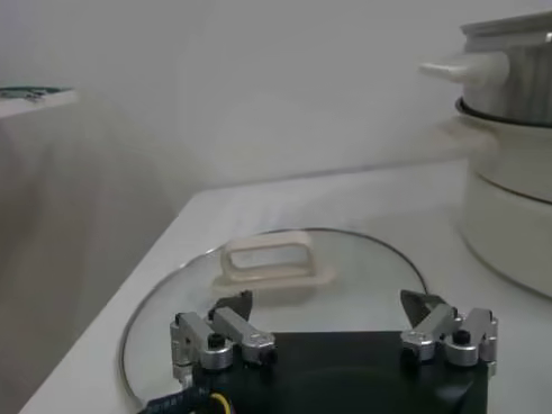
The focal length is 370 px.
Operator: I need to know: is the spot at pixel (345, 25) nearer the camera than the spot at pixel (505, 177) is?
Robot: no
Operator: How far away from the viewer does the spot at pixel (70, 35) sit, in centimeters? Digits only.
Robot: 62.4
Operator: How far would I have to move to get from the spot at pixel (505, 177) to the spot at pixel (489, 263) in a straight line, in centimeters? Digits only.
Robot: 9.2
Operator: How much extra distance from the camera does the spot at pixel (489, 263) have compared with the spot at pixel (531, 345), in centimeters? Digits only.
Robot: 8.2
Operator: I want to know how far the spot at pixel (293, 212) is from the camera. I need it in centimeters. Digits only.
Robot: 54.7
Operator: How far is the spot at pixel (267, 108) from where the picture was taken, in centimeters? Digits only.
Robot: 64.7
